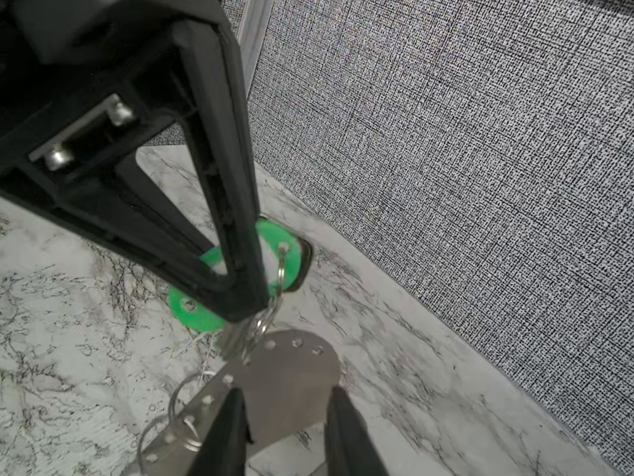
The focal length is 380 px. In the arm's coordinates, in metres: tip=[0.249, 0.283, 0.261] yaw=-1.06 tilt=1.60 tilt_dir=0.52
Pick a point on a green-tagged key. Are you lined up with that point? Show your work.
Green-tagged key: pixel (274, 243)
Spot straight below the gripper: below the picture
Offset right in the picture ≈ -0.009 m
Offset up in the picture ≈ 0.036 m
Picture right, in the arm's axes = (cos(yaw), sin(yaw)) = (cos(-1.06), sin(-1.06)) = (0.489, -0.872)
Picture up, in the arm's axes = (-sin(yaw), cos(yaw)) = (0.872, 0.489)
Move = offset right × picture right + offset up × picture up = -0.009 × (0.489, -0.872) + 0.036 × (0.872, 0.489) = (0.027, 0.025) m
Goal = tip + move = (0.249, 0.283) + (0.027, 0.025) = (0.276, 0.308) m
Length of the move = √(0.027² + 0.025²) = 0.037 m
Lined up (within 0.02 m)? 0.037 ≥ 0.02, so no
